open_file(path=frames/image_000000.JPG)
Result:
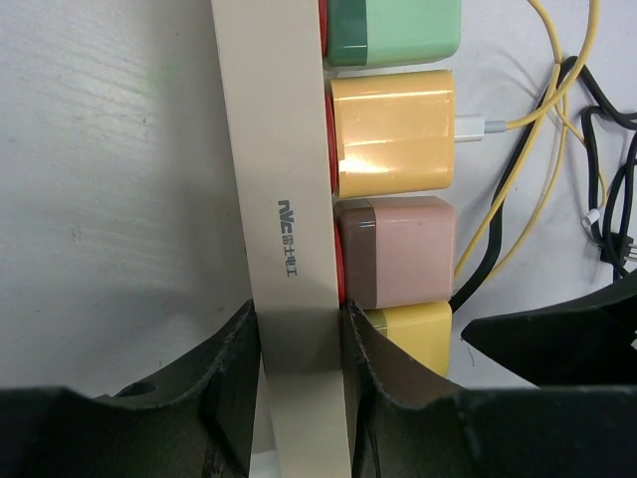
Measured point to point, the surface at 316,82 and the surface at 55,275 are 10.4cm apart.
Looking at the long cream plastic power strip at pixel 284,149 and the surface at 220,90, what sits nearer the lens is the long cream plastic power strip at pixel 284,149.
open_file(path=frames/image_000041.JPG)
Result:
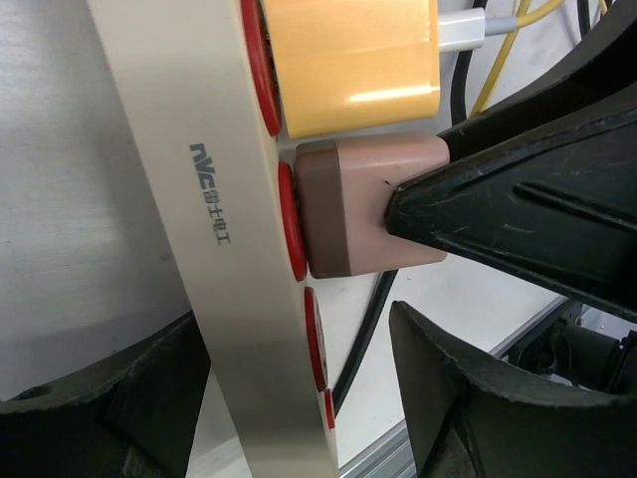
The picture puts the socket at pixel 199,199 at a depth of 8.8cm.
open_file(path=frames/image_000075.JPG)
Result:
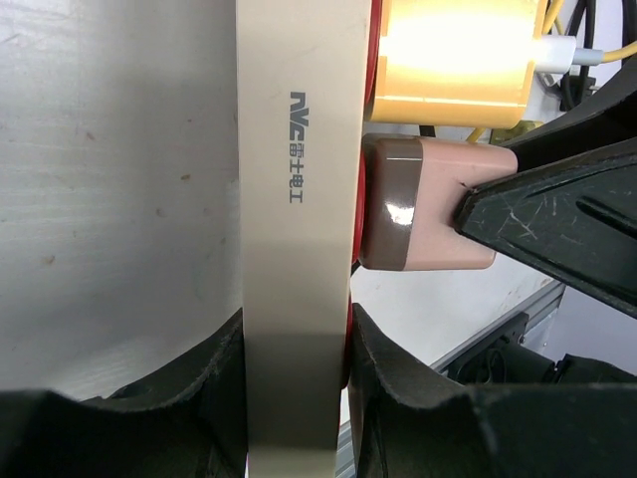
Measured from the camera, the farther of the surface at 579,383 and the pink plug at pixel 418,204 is the surface at 579,383.
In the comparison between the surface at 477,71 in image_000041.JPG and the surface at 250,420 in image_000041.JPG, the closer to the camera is the surface at 250,420 in image_000041.JPG.
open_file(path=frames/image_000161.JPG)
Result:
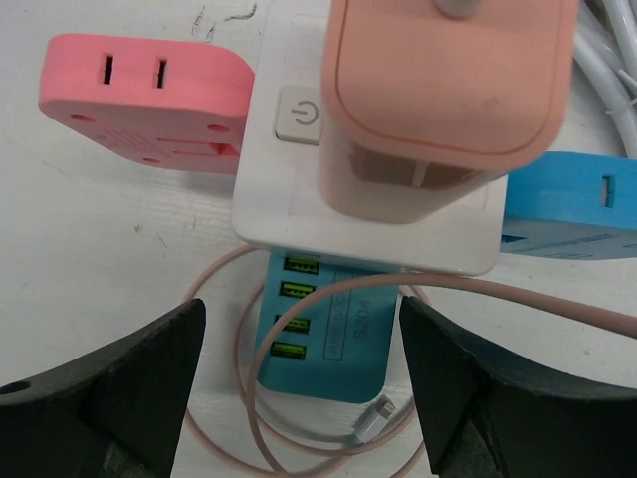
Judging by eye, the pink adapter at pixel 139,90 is 9.0cm from the camera.
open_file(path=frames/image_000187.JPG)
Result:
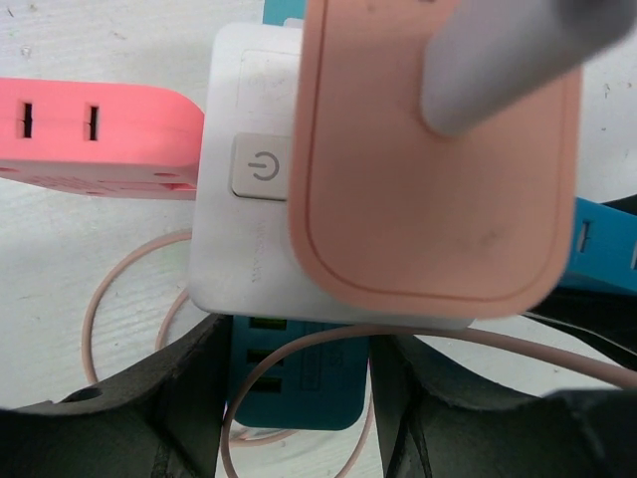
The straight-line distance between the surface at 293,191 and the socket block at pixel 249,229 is 2.7cm.
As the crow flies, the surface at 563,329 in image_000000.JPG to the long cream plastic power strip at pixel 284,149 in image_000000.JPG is 18.9cm.
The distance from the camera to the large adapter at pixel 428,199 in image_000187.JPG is 5.8cm.
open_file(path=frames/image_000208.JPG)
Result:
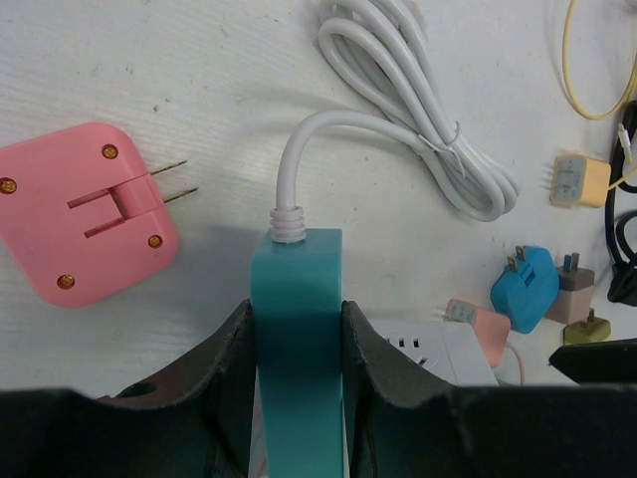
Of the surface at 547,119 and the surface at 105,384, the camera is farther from the surface at 547,119.
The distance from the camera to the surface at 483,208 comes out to 26.4cm.
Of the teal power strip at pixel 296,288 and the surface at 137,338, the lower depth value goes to the teal power strip at pixel 296,288.
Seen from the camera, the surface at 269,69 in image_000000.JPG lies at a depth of 10.6cm.
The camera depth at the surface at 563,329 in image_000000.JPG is 21.2cm.
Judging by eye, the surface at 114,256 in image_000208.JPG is 15.5cm from the camera.
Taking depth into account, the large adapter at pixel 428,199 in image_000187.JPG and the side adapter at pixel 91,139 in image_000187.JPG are 7.0cm apart.
